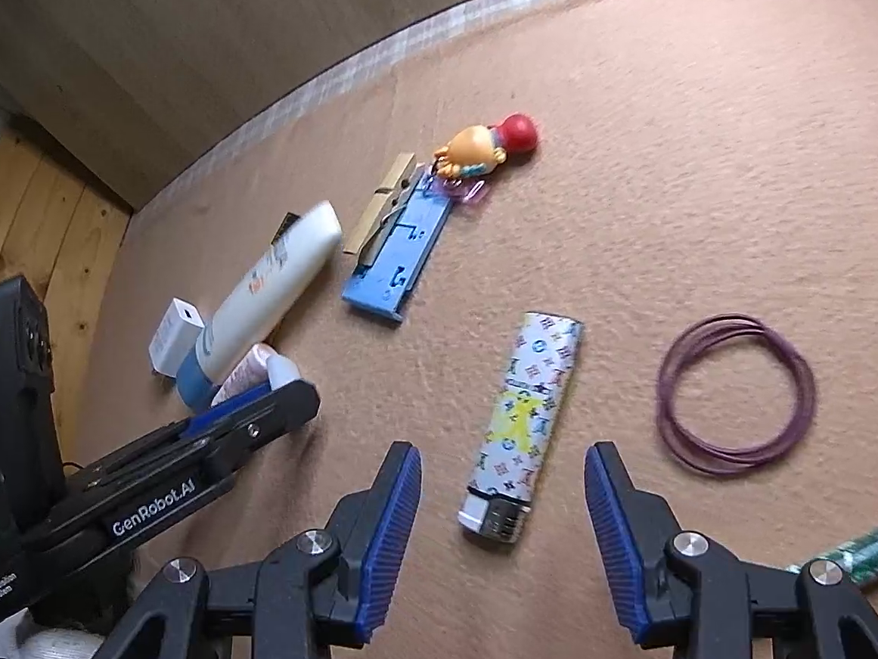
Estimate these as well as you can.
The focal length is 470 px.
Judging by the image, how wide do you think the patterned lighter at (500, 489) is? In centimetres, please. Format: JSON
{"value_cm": 2.2}
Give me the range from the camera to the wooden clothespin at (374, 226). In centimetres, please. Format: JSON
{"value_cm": 21.1}
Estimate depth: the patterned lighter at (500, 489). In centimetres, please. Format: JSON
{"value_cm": 15.3}
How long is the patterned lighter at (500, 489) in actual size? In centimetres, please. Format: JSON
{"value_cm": 8.2}
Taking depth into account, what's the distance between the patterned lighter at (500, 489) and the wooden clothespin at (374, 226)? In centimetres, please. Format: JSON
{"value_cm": 13.2}
